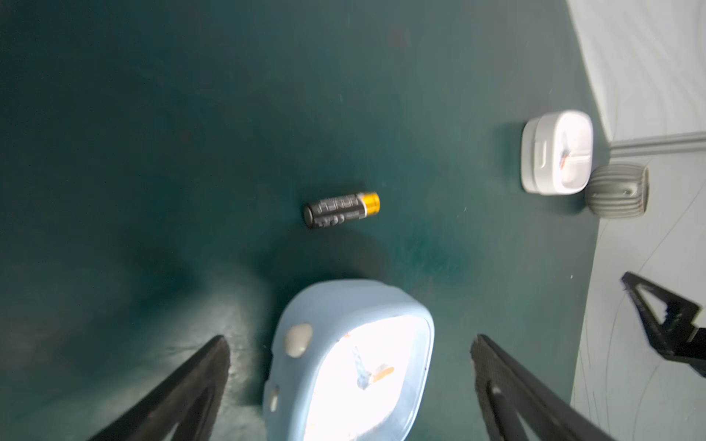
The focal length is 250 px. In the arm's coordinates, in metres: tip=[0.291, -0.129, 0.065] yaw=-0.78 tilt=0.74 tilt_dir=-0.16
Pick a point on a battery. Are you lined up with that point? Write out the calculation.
Battery: at (329, 212)
Spot straight below the gripper: (331, 336)
Offset right in the image: about 0.019 m
Offset up in the image: about 0.049 m
Image right, in the arm's axes = (cos(yaw), sin(yaw)) = (cos(-0.78), sin(-0.78)) = (0.711, -0.703)
Image up, in the arm's axes = (-sin(yaw), cos(yaw)) = (0.703, 0.711)
Move = offset right * image right + offset up * image up = 0.019 * (0.711, -0.703) + 0.049 * (0.703, 0.711) = (0.048, 0.021) m
Goal = tip + move = (0.291, -0.129) + (0.048, 0.021) = (0.339, -0.108) m
Distance to move = sqrt(0.048^2 + 0.021^2) = 0.052 m
Lined up (within 0.02 m)? 0.052 >= 0.02, so no
